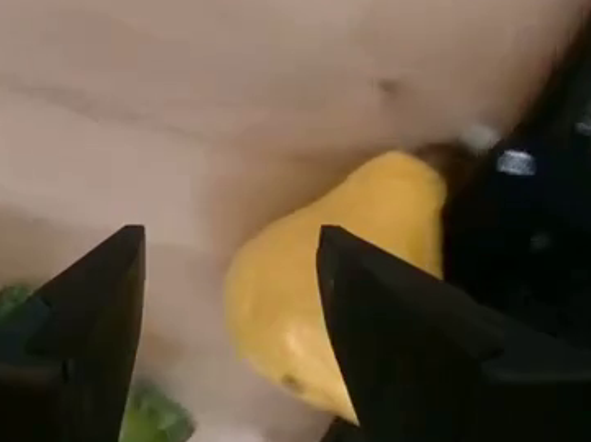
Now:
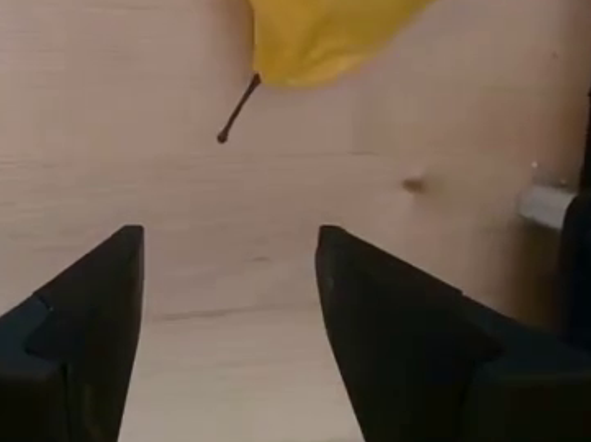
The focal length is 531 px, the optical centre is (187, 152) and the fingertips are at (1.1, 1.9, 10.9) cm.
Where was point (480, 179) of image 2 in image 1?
[440, 99]
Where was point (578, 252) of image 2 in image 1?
[485, 178]
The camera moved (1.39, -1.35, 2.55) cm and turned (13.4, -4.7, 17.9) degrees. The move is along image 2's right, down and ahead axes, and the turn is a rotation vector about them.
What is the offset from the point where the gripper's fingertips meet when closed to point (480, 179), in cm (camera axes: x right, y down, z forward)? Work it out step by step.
In image 1: (440, 99)
Lens distortion: small
Without the rotation = (440, 99) rotated by (-13.4, 4.7, -17.9) degrees = (481, 137)
Disparity in y = 137 − 179 = -42 px
Pixels from centre = 137 − 152 = -15 px
Depth = (focal length × move down − pixels from centre × move ahead) ÷ disparity = (531 × (-1.35) − (-15) × 2.55) ÷ (-42) = (-716.85 − (-38.25)) ÷ (-42) = -678.6 ÷ (-42) = 16.2 cm
Right of the camera = (x − centre x) × depth ÷ focal length = (480 − 187) × 16.2 ÷ 531 = 8.9 cm
Down from the camera = (y − centre y) × depth ÷ focal length = (179 − 152) × 16.2 ÷ 531 = 0.8 cm
From the fingertips = (right, down, depth) − fingertips = (8.9, 0.8, 16.2) − (1.1, 1.9, 10.9) = (7.8, -1.1, 5.3) cm
Is that point where the fingertips would close? no
